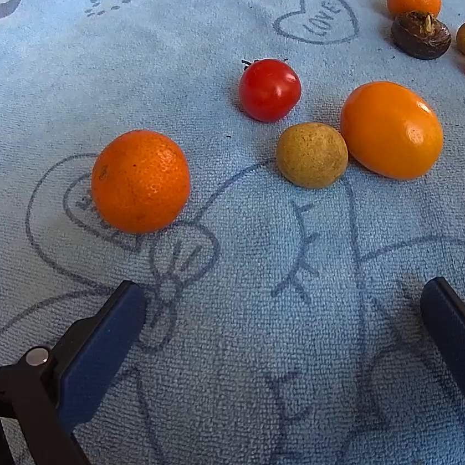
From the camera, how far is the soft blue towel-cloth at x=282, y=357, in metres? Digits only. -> 0.097
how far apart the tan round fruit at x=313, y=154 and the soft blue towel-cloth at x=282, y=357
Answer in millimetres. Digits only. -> 70
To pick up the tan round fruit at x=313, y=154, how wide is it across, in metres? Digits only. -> 0.027
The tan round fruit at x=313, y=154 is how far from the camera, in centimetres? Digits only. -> 12.1
